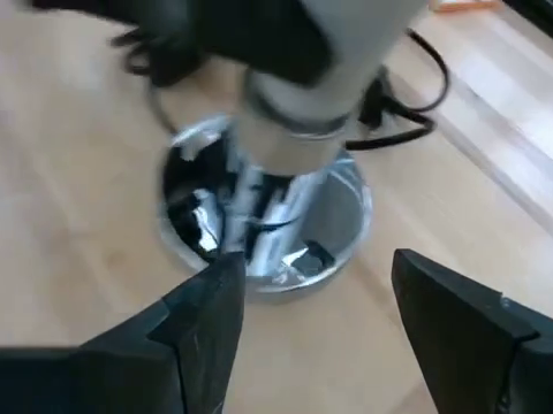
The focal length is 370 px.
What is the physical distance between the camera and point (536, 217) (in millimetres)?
212

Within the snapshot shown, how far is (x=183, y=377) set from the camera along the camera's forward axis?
0.061 metres

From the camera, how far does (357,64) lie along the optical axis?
0.082m

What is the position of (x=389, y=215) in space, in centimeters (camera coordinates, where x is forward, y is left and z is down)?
(19.5, -6.0, 0.5)

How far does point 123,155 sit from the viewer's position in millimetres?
186

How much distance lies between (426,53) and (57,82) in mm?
247

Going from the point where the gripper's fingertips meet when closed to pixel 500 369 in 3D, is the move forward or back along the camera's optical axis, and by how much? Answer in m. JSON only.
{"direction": "back", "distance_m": 0.046}

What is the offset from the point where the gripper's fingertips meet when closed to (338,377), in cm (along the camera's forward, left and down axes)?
(4.1, -1.1, 5.1)

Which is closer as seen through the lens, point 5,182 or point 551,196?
point 5,182

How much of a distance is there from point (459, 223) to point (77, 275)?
18.8 centimetres

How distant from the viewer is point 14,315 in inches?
5.63

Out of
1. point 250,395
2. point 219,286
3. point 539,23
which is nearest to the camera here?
point 219,286

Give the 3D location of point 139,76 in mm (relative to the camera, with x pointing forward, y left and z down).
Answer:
(212, 77, -74)

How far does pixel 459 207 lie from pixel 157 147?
0.167m

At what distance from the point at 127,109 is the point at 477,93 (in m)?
0.235

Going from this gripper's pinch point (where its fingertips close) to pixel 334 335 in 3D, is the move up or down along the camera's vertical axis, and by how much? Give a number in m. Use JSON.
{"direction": "down", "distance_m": 0.037}

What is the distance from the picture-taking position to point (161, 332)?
2.44 inches

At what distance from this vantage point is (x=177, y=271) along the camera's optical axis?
162 mm

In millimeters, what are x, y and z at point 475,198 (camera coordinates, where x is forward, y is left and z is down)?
(212, -116, -5)

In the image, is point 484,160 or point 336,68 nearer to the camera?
point 336,68

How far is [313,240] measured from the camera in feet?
0.550

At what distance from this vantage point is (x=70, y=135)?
186 mm

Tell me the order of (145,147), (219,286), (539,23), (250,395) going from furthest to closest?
(539,23), (145,147), (250,395), (219,286)

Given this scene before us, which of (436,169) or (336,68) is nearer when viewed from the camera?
(336,68)

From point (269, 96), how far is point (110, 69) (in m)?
0.159

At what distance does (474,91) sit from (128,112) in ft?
0.765

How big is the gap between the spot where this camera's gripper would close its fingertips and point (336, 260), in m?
0.059
